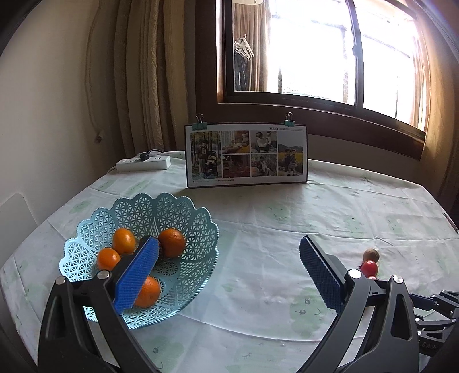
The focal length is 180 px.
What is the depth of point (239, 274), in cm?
20.3
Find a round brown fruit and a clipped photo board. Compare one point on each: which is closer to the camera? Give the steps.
Round brown fruit: pixel (171, 238), depth ≈ 21.2 cm
Clipped photo board: pixel (223, 153), depth ≈ 39.1 cm
Depths: 21.2 < 39.1
Closer: round brown fruit
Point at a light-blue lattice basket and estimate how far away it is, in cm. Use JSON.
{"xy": [182, 276], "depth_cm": 19.4}
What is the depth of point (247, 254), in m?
0.233
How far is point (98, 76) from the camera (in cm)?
54.3
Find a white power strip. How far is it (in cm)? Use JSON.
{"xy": [157, 162], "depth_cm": 49.3}
